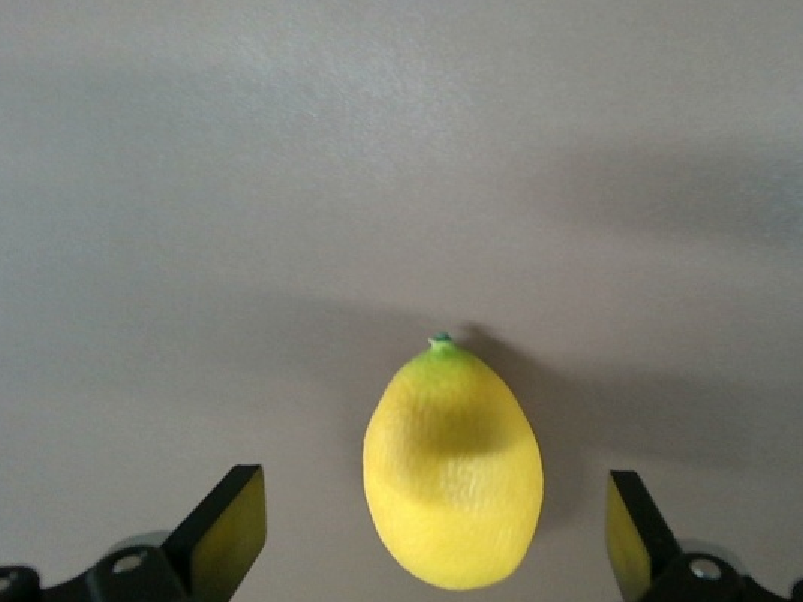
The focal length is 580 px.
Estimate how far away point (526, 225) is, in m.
0.22
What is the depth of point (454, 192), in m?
0.22
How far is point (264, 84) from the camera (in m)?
0.23
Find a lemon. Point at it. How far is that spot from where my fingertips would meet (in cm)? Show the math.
Where the fingertips would meet: at (437, 498), depth ~ 16.4 cm
Lemon: at (450, 451), depth ~ 18.7 cm
Ahead = object depth - fingertip depth = 18.7 - 16.4 = 2.3 cm
Right of the fingertips ~ 0.3 cm
Down from the fingertips ~ -0.7 cm
Straight-line distance = sqrt(ahead**2 + right**2 + down**2) = sqrt(2.3**2 + 0.3**2 + (-0.7)**2) = 2.4 cm
